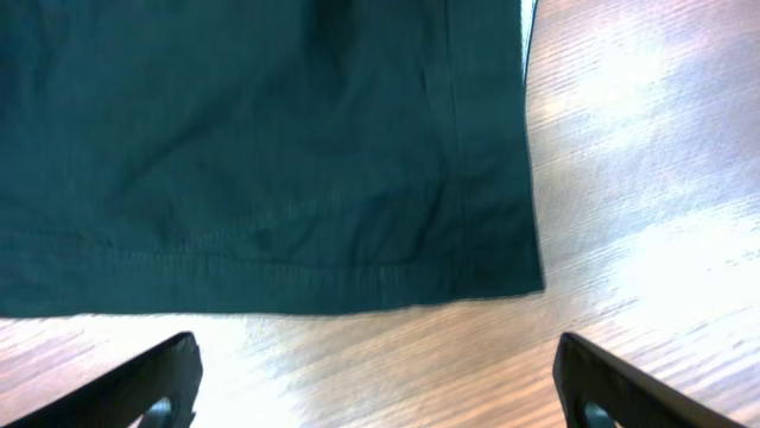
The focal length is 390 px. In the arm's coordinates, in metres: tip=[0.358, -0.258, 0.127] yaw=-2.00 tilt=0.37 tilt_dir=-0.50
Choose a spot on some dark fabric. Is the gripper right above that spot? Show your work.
Dark fabric: at (265, 149)
Where the gripper would land: (373, 254)
Gap right in the image ~ -0.060 m
Gap up in the image ~ 0.059 m
Image right, in the arm's axes = (cos(yaw), sin(yaw)) = (cos(-2.00), sin(-2.00)) = (-0.416, -0.909)
Image up, in the arm's axes = (-sin(yaw), cos(yaw)) = (0.909, -0.416)
Move = gap right * image right + gap up * image up = -0.060 * (-0.416, -0.909) + 0.059 * (0.909, -0.416) = (0.079, 0.030) m
New position = tip + move = (0.358, -0.258) + (0.079, 0.030) = (0.437, -0.228) m
Length of the move = sqrt(0.079**2 + 0.030**2) = 0.085 m
Lined up (within 0.02 m)? 0.085 >= 0.02, so no
